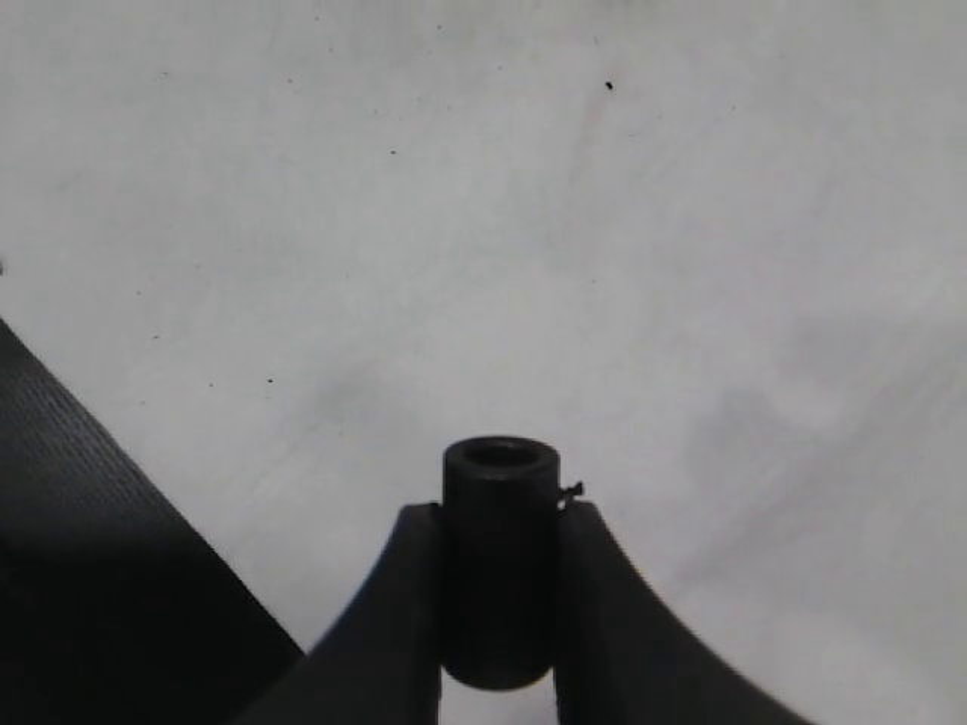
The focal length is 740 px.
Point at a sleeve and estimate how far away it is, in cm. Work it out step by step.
Pixel: (499, 558)
Endpoints: (497, 691), (505, 437)
Span in pixels = √((505 - 497)² + (691 - 437)²) = 254 px
Real span ≈ 3.6 cm
Depth = focal length · real span / span in pixels = 740 · 3.6 / 254 = 10.5 cm
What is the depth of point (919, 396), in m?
0.32
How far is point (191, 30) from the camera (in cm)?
31.7
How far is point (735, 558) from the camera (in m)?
0.31
